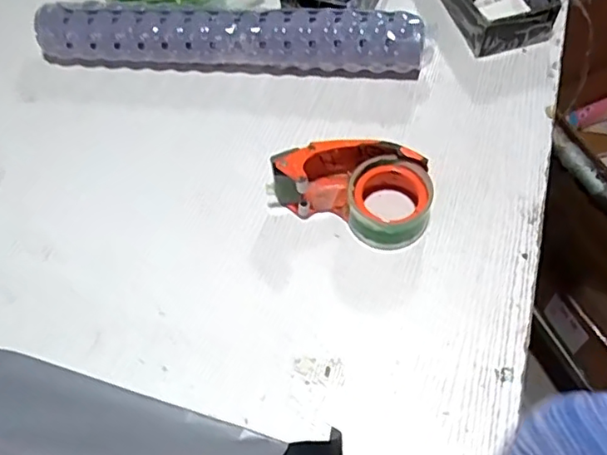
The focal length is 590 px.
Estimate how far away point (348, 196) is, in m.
0.564
